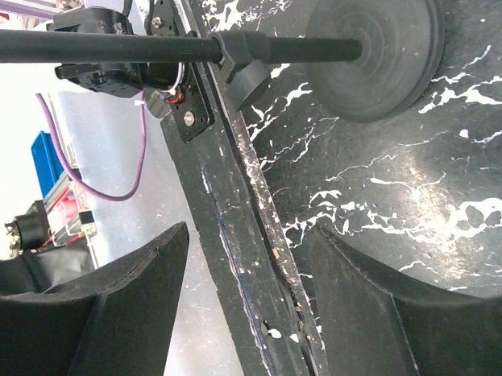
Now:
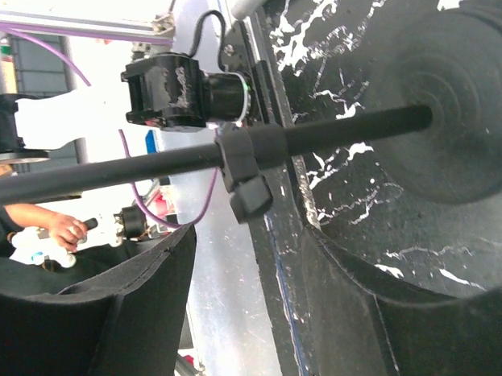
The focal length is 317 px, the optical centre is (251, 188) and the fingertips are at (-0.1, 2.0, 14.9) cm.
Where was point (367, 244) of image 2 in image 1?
[309, 176]
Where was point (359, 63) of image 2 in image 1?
[292, 20]
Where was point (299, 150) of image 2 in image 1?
[276, 57]
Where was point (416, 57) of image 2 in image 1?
[346, 2]
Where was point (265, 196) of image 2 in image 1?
[264, 74]
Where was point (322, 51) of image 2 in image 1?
[256, 14]
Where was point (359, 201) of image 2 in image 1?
[299, 140]
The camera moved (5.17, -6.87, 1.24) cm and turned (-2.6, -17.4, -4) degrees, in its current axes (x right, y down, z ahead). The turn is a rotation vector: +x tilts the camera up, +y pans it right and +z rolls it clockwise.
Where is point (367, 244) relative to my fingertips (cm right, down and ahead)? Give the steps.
Match in image 1: (309, 176)
Lens distortion: small
Without the rotation = (309, 176) rotated by (2.6, 17.4, 4) degrees = (420, 167)
Shift in y = 167 - 244 = -77 px
Pixels from centre = 167 - 188 = -21 px
Depth = (focal length * move down - pixels from centre * move ahead) / shift = (317 * (-6.87) - (-21) * 1.24) / (-77) = (-2177.79 - (-26.04)) / (-77) = -2151.75 / (-77) = 27.9 cm
Right of the camera = (x - centre x) * depth / focal length = (367 - 251) * 27.9 / 317 = 10.2 cm
Down from the camera = (y - centre y) * depth / focal length = (244 - 188) * 27.9 / 317 = 4.9 cm
Offset = (right, down, depth) - fingertips = (10.2, 4.9, 27.9) - (-0.1, 2.0, 14.9) = (10.3, 2.9, 13.0) cm
Between the fingers? no
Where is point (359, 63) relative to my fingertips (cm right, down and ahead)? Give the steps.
Match in image 1: (292, 20)
Lens distortion: small
Without the rotation = (292, 20) rotated by (2.6, 17.4, 4) degrees = (414, -10)
Shift in y = -10 - 63 = -73 px
Pixels from centre = -10 - 188 = -198 px
Depth = (focal length * move down - pixels from centre * move ahead) / shift = (317 * (-6.87) - (-198) * 1.24) / (-73) = (-2177.79 - (-245.52)) / (-73) = -1932.27 / (-73) = 26.5 cm
Right of the camera = (x - centre x) * depth / focal length = (359 - 251) * 26.5 / 317 = 9.0 cm
Down from the camera = (y - centre y) * depth / focal length = (63 - 188) * 26.5 / 317 = -10.4 cm
Offset = (right, down, depth) - fingertips = (9.0, -10.4, 26.5) - (-0.1, 2.0, 14.9) = (9.1, -12.4, 11.6) cm
Between the fingers? no
